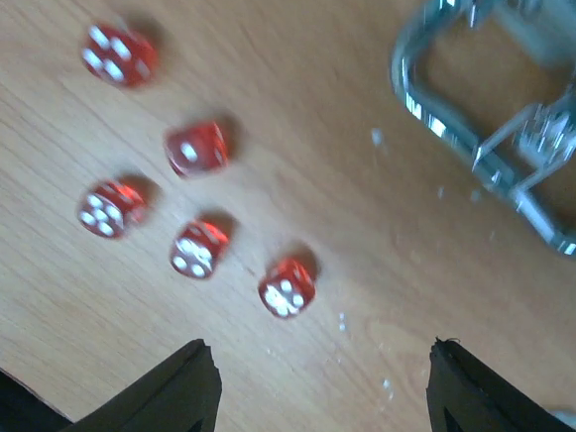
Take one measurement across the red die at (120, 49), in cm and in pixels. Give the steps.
Physical size ≈ 1.7 cm
Edge pixels: (112, 83), (126, 29)
Size in pixels = sqrt((126 - 112)^2 + (83 - 29)^2) = 56 px
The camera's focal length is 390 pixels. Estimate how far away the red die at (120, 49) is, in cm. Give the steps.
Depth = focal length * physical size / size in pixels = 390 * 1.7 / 56 = 11.8 cm
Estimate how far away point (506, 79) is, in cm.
12.9
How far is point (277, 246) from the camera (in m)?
0.15
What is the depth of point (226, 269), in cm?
15.3
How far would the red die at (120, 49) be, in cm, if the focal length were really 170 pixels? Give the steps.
Depth = focal length * physical size / size in pixels = 170 * 1.7 / 56 = 5.2 cm
